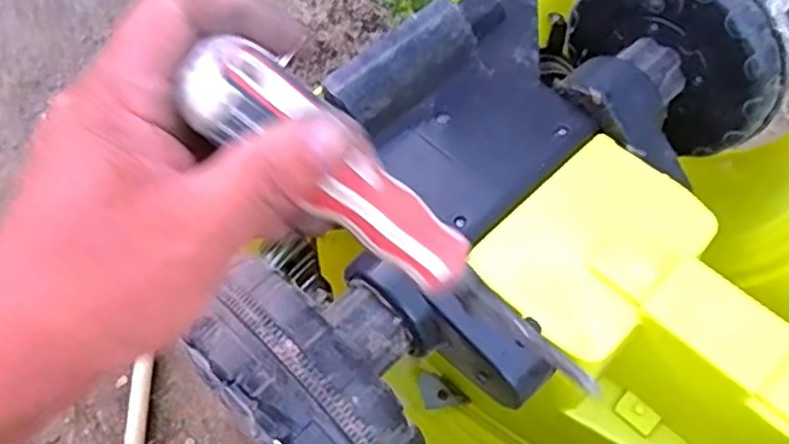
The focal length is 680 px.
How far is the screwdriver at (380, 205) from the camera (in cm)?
23.4
